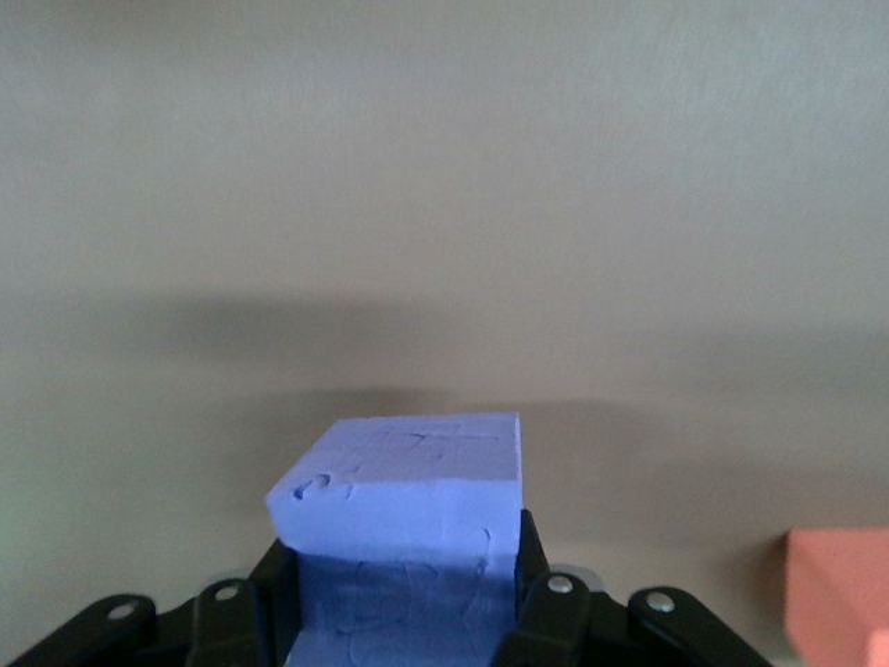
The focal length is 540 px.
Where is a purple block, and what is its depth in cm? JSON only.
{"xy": [399, 510], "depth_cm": 12.2}
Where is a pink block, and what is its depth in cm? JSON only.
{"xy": [838, 569], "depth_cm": 22.3}
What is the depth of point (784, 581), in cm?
25.4
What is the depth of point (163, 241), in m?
0.246
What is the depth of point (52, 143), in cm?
24.0
